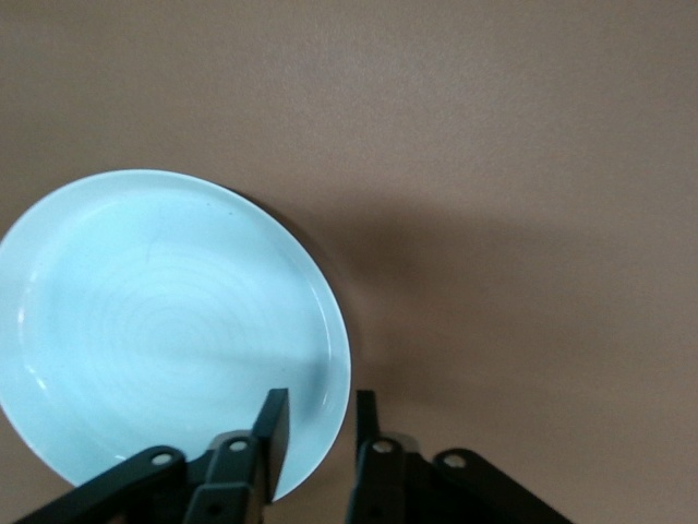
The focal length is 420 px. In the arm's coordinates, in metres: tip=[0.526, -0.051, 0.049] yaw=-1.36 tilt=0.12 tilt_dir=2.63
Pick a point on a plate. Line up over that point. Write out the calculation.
Plate: at (160, 302)
Going straight down, the gripper lands at: (336, 363)
Offset right in the image ≈ -0.091 m
Offset up in the image ≈ 0.030 m
Image right, in the arm's axes = (cos(yaw), sin(yaw)) = (cos(-1.36), sin(-1.36)) = (0.209, -0.978)
Image up, in the arm's axes = (-sin(yaw), cos(yaw)) = (0.978, 0.209)
Move = offset right * image right + offset up * image up = -0.091 * (0.209, -0.978) + 0.030 * (0.978, 0.209) = (0.010, 0.095) m
Target = tip + move = (0.526, -0.051) + (0.010, 0.095) = (0.536, 0.044) m
Length of the move = sqrt(0.010^2 + 0.095^2) = 0.096 m
Lined up before the move (within 0.02 m)? 0.096 >= 0.02, so no
